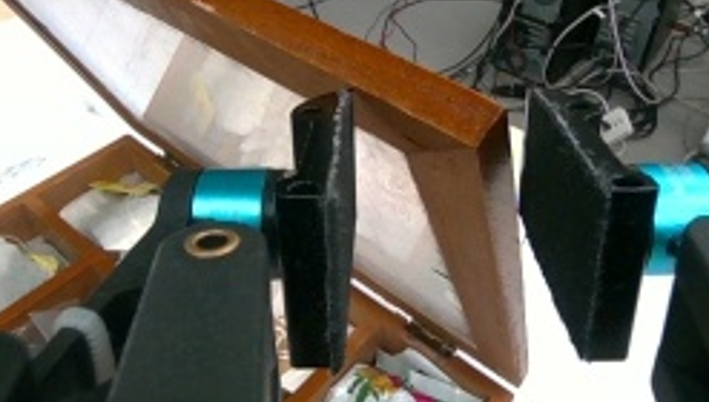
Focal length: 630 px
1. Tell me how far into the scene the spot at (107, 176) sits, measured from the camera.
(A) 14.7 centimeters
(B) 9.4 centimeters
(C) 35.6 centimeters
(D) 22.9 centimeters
C
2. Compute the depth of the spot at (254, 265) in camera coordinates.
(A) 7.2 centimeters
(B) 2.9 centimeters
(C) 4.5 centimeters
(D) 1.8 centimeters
A
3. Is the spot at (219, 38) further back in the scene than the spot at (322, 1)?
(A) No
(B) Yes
A
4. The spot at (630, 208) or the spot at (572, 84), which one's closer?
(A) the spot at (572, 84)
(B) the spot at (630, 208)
B
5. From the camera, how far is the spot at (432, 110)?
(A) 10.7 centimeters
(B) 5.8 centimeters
A
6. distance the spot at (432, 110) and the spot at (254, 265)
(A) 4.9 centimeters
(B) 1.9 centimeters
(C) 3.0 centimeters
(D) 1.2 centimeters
A
